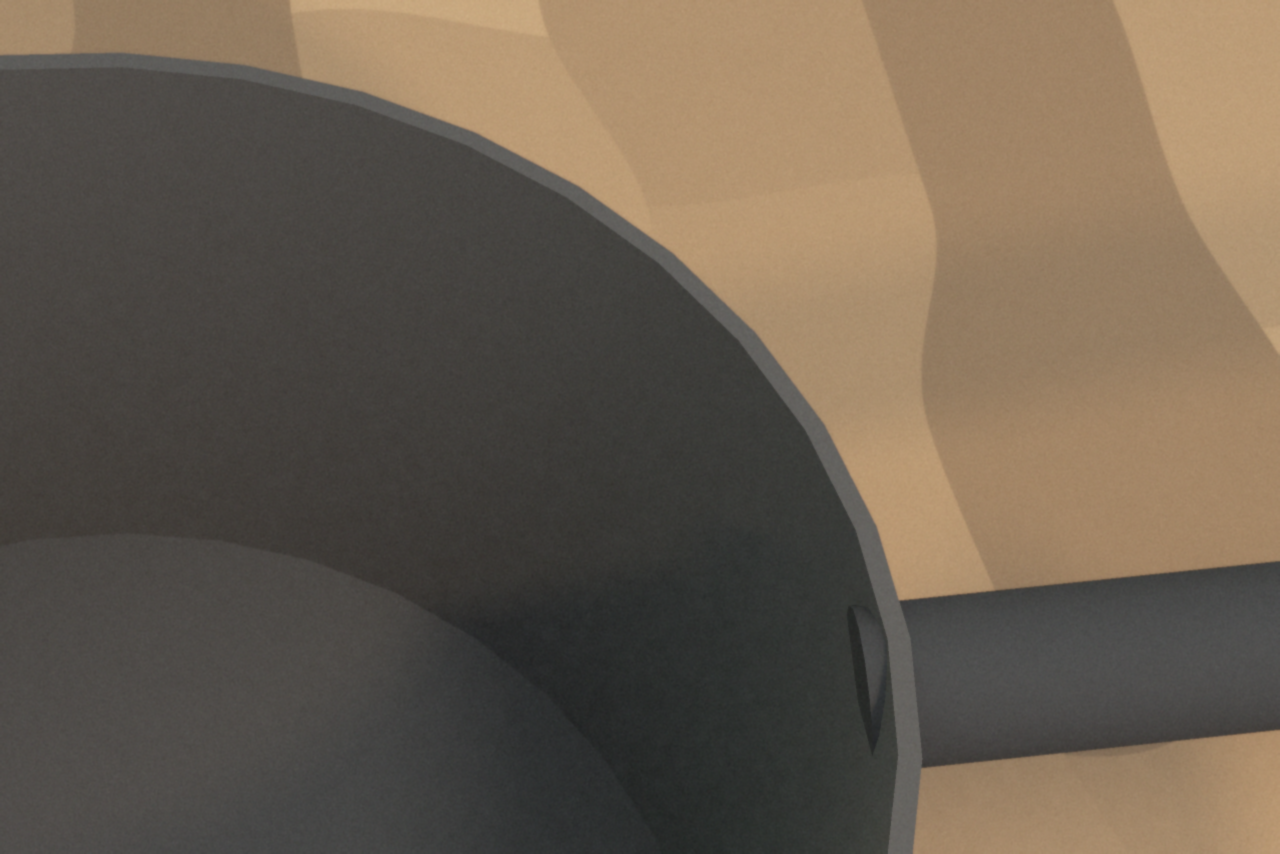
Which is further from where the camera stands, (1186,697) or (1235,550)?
(1235,550)

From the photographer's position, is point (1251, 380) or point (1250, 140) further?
point (1250, 140)

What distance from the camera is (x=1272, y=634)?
31.4 cm

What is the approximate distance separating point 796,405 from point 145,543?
0.497 ft

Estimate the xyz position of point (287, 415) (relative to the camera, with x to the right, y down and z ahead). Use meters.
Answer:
(-0.058, -0.002, 0.411)

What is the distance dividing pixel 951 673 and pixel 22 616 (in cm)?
18.3

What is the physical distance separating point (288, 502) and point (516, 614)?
4.4 cm

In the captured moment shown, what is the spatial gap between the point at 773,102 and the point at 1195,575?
9.37 inches

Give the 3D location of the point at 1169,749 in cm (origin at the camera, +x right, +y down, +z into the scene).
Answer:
(9.6, 5.8, 44.9)

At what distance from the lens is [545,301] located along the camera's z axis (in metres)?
0.37

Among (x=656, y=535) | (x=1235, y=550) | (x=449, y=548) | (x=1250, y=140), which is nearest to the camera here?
(x=656, y=535)

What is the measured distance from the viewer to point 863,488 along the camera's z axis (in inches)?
18.72

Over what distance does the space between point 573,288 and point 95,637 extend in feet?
0.39

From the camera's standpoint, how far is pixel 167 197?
1.227ft

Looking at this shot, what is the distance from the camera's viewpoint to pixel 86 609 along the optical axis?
0.43 m

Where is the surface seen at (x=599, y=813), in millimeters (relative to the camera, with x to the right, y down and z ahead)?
(-7, 65, 418)

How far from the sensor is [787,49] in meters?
0.55

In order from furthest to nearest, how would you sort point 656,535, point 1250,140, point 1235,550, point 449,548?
point 1250,140
point 1235,550
point 449,548
point 656,535

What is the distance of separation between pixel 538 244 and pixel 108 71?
0.07 metres

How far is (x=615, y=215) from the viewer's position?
1.151 feet

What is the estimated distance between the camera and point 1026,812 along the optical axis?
43.6cm

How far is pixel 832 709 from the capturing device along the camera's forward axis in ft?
1.10

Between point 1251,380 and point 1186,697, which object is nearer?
point 1186,697
